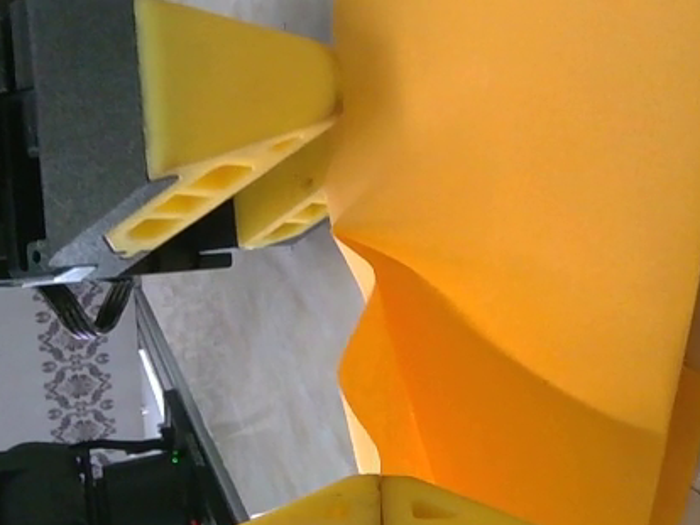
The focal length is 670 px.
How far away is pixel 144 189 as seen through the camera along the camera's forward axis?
0.126 meters

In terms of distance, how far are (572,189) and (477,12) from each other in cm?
4.0

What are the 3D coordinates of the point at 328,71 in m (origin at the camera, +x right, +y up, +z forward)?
(-0.004, 0.038, 0.131)

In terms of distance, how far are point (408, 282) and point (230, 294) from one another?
228 millimetres

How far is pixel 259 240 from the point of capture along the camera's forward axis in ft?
0.615

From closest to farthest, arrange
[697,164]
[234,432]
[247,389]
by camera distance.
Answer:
[697,164]
[247,389]
[234,432]

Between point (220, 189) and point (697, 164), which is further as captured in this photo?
point (220, 189)

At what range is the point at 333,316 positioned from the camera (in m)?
0.229

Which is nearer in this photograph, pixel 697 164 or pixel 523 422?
pixel 697 164

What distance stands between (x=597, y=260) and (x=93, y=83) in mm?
98

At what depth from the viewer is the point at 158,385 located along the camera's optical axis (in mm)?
656

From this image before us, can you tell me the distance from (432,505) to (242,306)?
26.9 centimetres

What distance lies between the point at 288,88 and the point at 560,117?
5.2cm

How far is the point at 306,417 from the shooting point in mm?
266

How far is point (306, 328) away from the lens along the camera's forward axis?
25.5cm

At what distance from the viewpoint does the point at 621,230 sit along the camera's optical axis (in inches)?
3.94

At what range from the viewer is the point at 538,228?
0.113m

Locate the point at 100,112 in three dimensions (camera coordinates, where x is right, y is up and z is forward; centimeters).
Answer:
(-4.8, 2.9, 12.9)

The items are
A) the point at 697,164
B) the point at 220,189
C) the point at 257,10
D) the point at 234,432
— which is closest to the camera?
the point at 697,164

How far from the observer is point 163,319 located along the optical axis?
0.597 metres

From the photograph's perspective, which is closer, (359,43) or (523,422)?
(523,422)

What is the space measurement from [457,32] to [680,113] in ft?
0.166

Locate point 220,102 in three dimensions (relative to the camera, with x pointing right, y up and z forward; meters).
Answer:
(-0.024, 0.030, 0.125)
